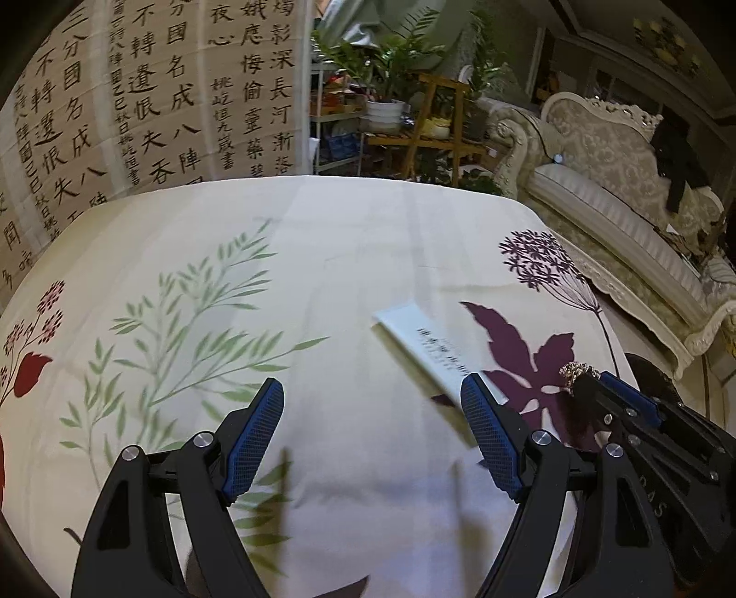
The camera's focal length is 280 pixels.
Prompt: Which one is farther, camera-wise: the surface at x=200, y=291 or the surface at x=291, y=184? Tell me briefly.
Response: The more distant is the surface at x=291, y=184.

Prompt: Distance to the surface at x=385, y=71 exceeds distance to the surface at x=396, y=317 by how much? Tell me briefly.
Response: That's about 64.1 cm.

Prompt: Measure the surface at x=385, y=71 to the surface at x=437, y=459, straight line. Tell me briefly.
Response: I'd say 121.8 cm.

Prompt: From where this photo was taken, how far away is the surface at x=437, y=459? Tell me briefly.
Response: About 12.4 cm.

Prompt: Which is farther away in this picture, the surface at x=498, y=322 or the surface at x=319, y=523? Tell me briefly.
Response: The surface at x=498, y=322, I'd say.

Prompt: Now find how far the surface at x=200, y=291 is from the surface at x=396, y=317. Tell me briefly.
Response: ~14.6 cm

